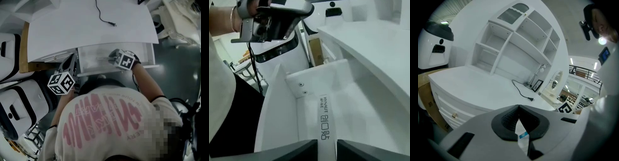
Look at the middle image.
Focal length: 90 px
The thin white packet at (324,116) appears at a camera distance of 12.1 centimeters.
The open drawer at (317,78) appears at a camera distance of 24.0 centimeters.
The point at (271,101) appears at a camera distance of 15.0 centimeters.
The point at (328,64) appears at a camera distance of 23.4 centimeters.
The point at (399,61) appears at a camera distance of 10.5 centimeters.
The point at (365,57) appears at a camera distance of 13.9 centimeters.
